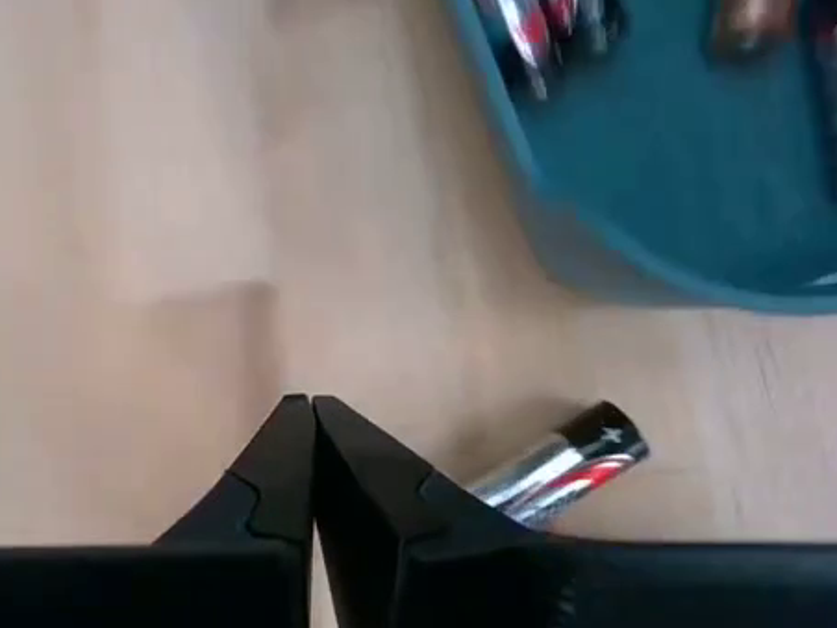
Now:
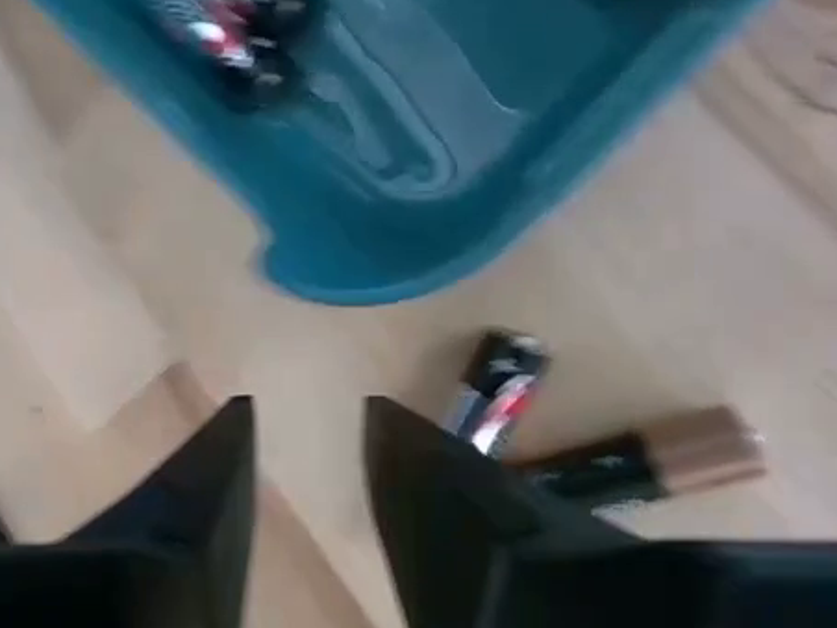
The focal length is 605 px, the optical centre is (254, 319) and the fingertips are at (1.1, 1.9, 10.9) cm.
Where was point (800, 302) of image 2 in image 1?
out of view
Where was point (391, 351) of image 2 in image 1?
[488, 382]
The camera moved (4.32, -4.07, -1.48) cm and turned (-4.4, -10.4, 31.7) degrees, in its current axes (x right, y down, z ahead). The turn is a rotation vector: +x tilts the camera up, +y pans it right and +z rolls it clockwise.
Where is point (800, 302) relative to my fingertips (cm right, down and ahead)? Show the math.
Same point in image 1: out of view, so can't triangulate
Depth by eye ≈ 11.1 cm
Right of the camera ≈ 10.2 cm
Down from the camera ≈ -0.3 cm
Offset = (right, down, depth) - fingertips = (10.2, -0.3, 11.1) - (1.1, 1.9, 10.9) = (9.1, -2.2, 0.2) cm
Between the fingers? no
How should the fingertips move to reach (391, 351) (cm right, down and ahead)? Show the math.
Same point in image 1: (488, 382)
Lens distortion: small
Without the rotation = (488, 382) rotated by (4.4, 10.4, -31.7) degrees = (606, 165)
Shift in x = 606 - 391 = 215 px
Pixels from centre = 606 - 254 = 352 px
Depth = (focal length * move right - pixels from centre * move ahead) / shift = (605 * 4.32 - 352 * (-1.48)) / 215 = (2613.6 - (-520.96)) / 215 = 3134.56 / 215 = 14.6 cm
Right of the camera = (x - centre x) * depth / focal length = (391 - 254) * 14.6 / 605 = 3.3 cm
Down from the camera = (y - centre y) * depth / focal length = (351 - 319) * 14.6 / 605 = 0.8 cm
Offset = (right, down, depth) - fingertips = (3.3, 0.8, 14.6) - (1.1, 1.9, 10.9) = (2.2, -1.1, 3.7) cm
Between the fingers? no
